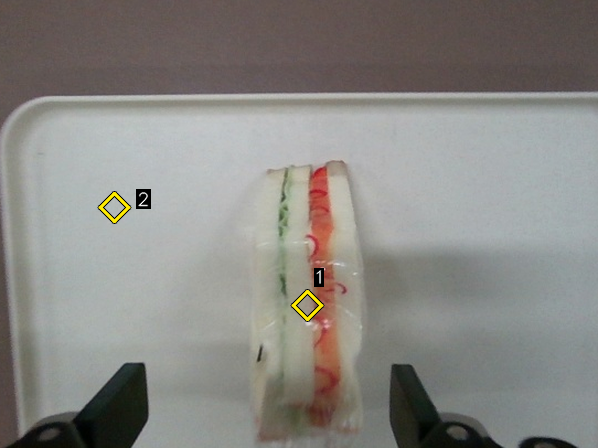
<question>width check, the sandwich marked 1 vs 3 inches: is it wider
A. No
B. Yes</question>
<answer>A</answer>
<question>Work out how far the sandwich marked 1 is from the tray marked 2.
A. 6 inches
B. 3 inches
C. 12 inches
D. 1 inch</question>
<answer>A</answer>
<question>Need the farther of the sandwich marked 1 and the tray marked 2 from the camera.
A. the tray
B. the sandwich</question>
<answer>A</answer>
